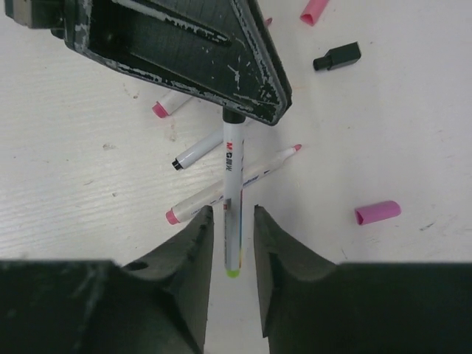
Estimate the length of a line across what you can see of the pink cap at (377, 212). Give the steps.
Physical size ≈ 3.2 cm
Opposite edges: (356, 217), (399, 207)
Size in the image = √((399 - 356)² + (217 - 207)²) = 44 px
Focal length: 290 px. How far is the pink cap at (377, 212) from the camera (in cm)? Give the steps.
Depth = focal length × physical size / size in the image = 290 × 3.2 / 44 = 21.1 cm
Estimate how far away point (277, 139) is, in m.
0.22
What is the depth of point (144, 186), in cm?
21.3
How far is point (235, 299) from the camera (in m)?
0.21
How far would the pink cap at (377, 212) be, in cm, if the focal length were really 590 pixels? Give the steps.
Depth = focal length × physical size / size in the image = 590 × 3.2 / 44 = 42.9 cm
